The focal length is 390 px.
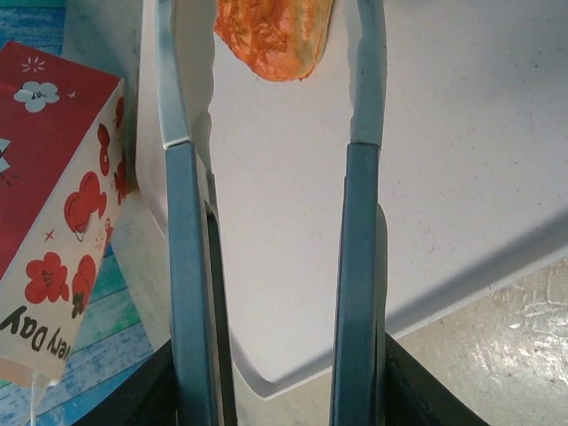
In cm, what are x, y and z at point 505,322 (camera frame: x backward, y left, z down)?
(-14.8, -8.4, 4.2)

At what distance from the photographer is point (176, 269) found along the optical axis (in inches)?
3.12

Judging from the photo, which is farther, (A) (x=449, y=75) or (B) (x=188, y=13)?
(A) (x=449, y=75)

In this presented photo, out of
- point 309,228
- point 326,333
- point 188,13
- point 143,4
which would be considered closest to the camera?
point 188,13

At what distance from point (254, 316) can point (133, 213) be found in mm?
304

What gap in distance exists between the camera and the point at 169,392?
7.4 centimetres

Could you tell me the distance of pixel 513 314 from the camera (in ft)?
0.474

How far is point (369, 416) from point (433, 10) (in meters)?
0.124

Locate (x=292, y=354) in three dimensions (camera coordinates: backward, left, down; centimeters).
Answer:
(-29.2, -0.7, 10.7)

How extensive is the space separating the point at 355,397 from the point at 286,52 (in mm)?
136

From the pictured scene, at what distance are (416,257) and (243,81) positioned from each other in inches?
5.50

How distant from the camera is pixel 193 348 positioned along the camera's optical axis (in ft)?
0.246

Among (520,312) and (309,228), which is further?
(309,228)

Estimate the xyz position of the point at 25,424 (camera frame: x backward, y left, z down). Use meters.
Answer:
(-0.713, 0.490, 0.400)

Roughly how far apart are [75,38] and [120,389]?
559 mm

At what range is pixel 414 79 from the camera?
0.143m

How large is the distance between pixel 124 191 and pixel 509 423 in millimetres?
422

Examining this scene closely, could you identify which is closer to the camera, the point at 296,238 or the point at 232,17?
the point at 232,17

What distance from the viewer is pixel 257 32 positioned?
0.161m

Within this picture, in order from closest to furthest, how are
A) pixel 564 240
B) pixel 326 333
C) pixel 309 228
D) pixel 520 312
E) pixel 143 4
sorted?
pixel 564 240
pixel 520 312
pixel 309 228
pixel 326 333
pixel 143 4

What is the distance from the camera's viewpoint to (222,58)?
0.782 feet

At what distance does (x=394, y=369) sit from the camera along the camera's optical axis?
0.073 metres

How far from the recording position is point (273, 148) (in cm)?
22.8
